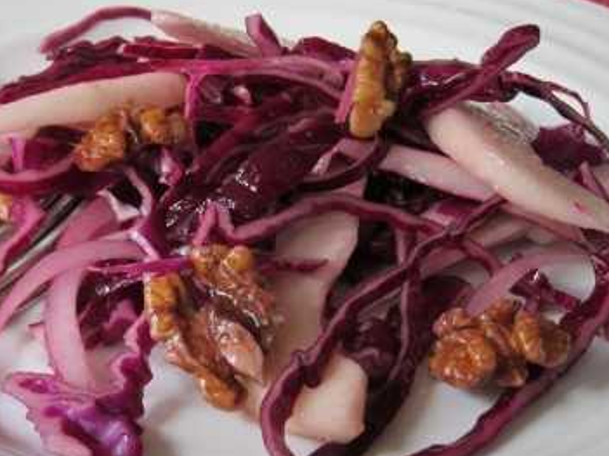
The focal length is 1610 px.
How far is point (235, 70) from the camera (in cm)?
35.7
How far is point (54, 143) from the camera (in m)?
0.36
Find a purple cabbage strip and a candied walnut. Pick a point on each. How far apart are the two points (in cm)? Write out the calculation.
Purple cabbage strip: pixel (582, 326), depth ≈ 33.1 cm
Candied walnut: pixel (214, 323), depth ≈ 32.2 cm
Gap across the image ≈ 7.6 cm
Depth gap = 33.1 - 32.2 = 0.9 cm
Total distance = √(gap across the image² + depth gap²) = √(7.6² + 0.9²) = 7.7 cm
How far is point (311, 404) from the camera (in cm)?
31.4
